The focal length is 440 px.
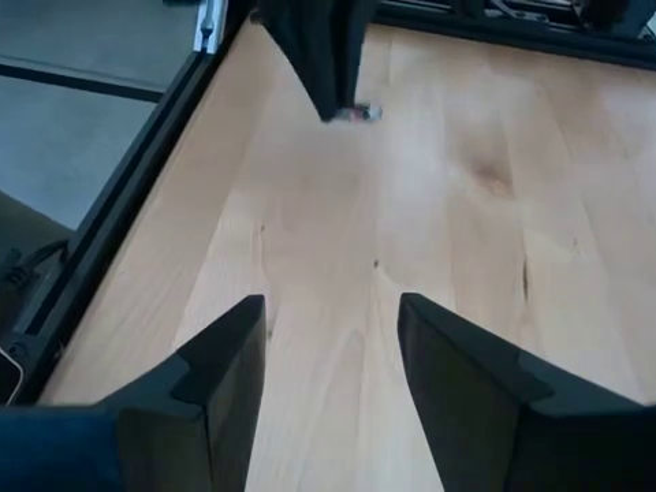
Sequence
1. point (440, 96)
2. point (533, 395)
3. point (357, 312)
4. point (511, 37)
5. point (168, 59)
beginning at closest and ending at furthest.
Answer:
point (533, 395), point (357, 312), point (440, 96), point (511, 37), point (168, 59)

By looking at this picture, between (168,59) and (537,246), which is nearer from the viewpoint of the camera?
(537,246)

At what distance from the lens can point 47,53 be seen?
168.9cm

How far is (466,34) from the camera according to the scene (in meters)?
0.453

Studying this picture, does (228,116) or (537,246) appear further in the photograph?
(228,116)

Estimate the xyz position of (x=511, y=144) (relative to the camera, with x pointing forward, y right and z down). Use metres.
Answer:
(0.356, 0.141, -0.079)

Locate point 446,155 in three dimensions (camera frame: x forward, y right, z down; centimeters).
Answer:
(33.7, 8.6, -6.7)

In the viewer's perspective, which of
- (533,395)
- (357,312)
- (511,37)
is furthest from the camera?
(511,37)

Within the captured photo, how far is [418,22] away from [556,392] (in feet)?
1.514

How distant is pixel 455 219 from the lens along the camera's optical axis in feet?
0.970

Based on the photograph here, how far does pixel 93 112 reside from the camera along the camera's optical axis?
150.6 centimetres

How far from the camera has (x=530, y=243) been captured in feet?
0.954

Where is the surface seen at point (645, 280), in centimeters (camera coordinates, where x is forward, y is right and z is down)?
(28.4, 19.1, 2.1)

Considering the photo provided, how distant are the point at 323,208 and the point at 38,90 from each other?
1.730 meters

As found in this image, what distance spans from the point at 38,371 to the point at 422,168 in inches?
10.37

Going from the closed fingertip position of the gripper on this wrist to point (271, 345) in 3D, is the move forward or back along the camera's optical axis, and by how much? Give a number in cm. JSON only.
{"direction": "forward", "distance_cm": 11.3}

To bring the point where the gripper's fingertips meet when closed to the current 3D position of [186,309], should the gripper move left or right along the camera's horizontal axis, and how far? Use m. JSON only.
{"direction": "left", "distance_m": 0.076}

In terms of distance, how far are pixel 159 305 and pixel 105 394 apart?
0.166ft

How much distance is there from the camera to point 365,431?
20.3cm

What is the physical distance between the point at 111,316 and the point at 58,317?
0.082 feet

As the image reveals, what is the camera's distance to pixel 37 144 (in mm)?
1373

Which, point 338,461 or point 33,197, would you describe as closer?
point 338,461

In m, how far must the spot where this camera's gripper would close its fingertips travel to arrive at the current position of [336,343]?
0.122

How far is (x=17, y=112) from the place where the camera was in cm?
145.6

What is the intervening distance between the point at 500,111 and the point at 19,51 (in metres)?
2.006

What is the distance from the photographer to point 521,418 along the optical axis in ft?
0.209

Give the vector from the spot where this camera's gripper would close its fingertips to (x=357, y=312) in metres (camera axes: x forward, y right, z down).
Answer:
(0.132, 0.014, 0.017)
